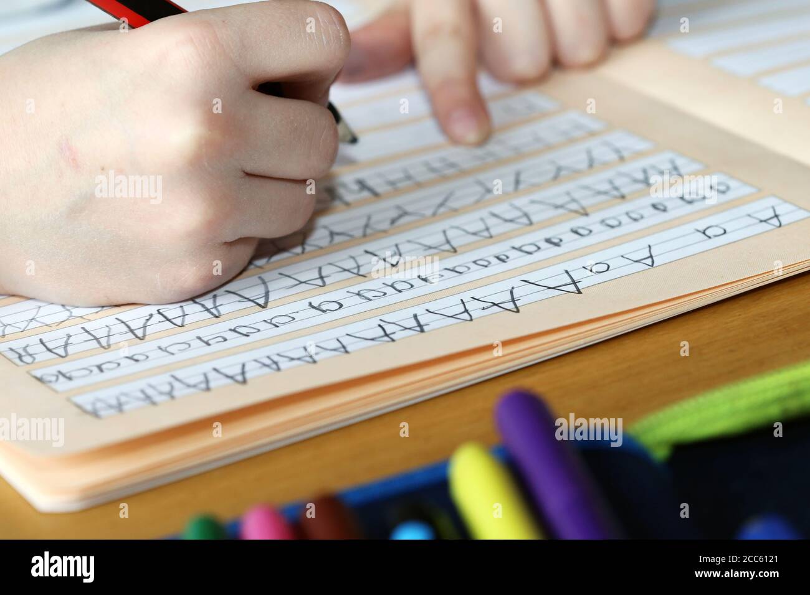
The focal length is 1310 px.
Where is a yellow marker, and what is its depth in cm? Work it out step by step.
Location: (488, 496)
Opposite edges: (456, 450), (519, 538)
Span in pixels = √((519 - 456)² + (538 - 450)²) = 108 px
True span ≈ 2.3 cm
Distance from the camera = focal length × true span / span in pixels = 1310 × 2.3 / 108 = 27.9 cm
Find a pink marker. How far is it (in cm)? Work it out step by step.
Location: (265, 524)
Opposite edges: (242, 520), (291, 528)
Span in pixels = √((291 - 242)² + (528 - 520)²) = 50 px
True span ≈ 1.1 cm
Distance from the camera = focal length × true span / span in pixels = 1310 × 1.1 / 50 = 28.8 cm
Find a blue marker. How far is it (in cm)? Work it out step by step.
Location: (768, 528)
Opposite edges: (740, 528), (801, 536)
Span in pixels = √((801 - 740)² + (536 - 528)²) = 62 px
True span ≈ 1.3 cm
Distance from the camera = focal length × true span / span in pixels = 1310 × 1.3 / 62 = 27.5 cm
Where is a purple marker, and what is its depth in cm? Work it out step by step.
Location: (553, 470)
Opposite edges: (505, 396), (595, 538)
Span in pixels = √((595 - 505)² + (538 - 396)²) = 168 px
True span ≈ 3.6 cm
Distance from the camera = focal length × true span / span in pixels = 1310 × 3.6 / 168 = 28.1 cm
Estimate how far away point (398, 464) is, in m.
0.333
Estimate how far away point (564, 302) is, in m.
0.386
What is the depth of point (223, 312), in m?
0.402
